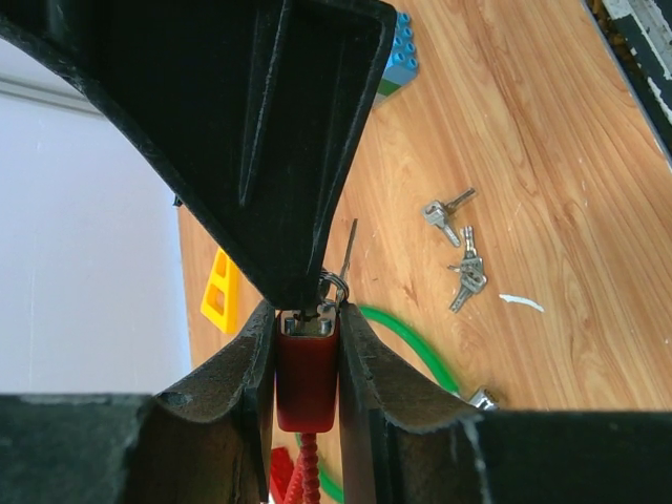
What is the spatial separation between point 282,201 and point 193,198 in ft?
0.073

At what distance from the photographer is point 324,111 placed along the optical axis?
105 millimetres

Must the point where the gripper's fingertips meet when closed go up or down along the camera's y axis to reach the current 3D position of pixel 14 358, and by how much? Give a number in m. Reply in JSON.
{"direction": "down", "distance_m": 0.135}

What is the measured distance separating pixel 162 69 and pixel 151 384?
735 mm

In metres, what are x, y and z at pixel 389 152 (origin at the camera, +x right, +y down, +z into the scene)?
(0.049, -0.093, 0.430)

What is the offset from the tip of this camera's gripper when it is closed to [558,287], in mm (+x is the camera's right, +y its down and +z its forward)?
(153, 4, 153)

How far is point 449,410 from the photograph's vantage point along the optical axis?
0.069 meters

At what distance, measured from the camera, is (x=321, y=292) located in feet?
0.435

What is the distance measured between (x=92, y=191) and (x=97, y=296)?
198mm

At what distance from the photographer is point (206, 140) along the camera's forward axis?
9.7 cm

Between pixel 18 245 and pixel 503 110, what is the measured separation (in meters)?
0.719

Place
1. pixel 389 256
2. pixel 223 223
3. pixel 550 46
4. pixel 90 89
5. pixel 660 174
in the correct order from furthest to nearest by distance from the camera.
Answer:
pixel 389 256, pixel 550 46, pixel 660 174, pixel 223 223, pixel 90 89

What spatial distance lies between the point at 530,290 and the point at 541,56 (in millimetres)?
163

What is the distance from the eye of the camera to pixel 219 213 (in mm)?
104

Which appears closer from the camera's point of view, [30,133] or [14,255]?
[14,255]

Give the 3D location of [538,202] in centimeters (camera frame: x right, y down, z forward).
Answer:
(13.8, -3.4, 31.6)

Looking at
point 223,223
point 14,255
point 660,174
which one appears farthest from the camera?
point 14,255

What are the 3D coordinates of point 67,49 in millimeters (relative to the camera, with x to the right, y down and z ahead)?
(-46, -35, 75)

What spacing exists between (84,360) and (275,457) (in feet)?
1.210

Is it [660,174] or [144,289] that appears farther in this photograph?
[144,289]

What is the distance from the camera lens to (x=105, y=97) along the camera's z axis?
81 mm

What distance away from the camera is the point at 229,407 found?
6.7 cm

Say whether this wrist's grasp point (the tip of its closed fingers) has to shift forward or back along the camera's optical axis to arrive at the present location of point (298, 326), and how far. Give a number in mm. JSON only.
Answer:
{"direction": "back", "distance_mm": 21}

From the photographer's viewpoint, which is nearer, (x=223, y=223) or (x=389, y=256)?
(x=223, y=223)

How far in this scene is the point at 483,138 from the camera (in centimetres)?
35.3

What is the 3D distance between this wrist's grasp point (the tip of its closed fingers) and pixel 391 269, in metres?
0.275

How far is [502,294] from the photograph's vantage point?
0.332m
